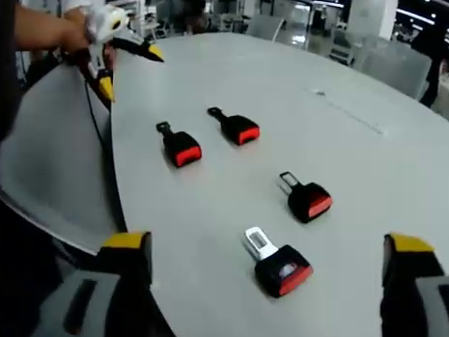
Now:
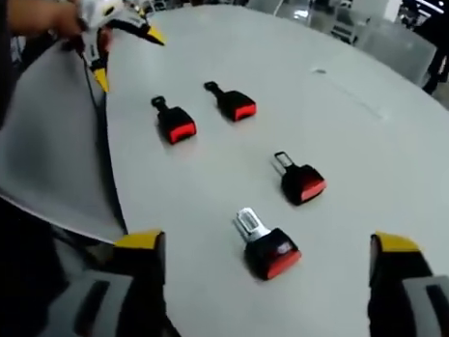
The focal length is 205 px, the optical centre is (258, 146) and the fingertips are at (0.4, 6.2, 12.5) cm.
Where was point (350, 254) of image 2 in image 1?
[361, 266]
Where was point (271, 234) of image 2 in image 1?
[281, 251]
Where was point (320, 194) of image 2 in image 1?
[327, 210]
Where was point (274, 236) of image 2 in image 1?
[284, 252]
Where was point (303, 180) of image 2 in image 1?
[310, 197]
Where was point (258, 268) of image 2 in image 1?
[269, 286]
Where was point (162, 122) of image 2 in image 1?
[168, 146]
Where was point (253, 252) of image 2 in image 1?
[263, 270]
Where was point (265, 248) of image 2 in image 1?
[275, 266]
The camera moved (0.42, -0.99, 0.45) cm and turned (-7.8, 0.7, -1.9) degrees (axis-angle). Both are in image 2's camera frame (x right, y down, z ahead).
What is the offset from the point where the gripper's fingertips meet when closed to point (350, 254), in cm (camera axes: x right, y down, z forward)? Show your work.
Match in image 1: (361, 266)
Lens distortion: too large to triangulate
Depth by eye ≈ 21.9 cm
Right of the camera ≈ 11.8 cm
Down from the camera ≈ 13.9 cm
Offset = (right, down, depth) - fingertips = (11.8, 13.9, 21.9) - (0.4, 6.2, 12.5) = (11.4, 7.7, 9.4) cm
If I closed now, would that point be between the fingertips? no
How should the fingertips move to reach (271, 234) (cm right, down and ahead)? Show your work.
Match in image 1: (281, 251)
Lens distortion: too large to triangulate
Depth by eye ≈ 20.7 cm
Right of the camera ≈ 1.4 cm
Down from the camera ≈ 9.5 cm
Offset = (right, down, depth) - fingertips = (1.4, 9.5, 20.7) - (0.4, 6.2, 12.5) = (1.0, 3.3, 8.2) cm
If I closed now, would that point be between the fingertips? no
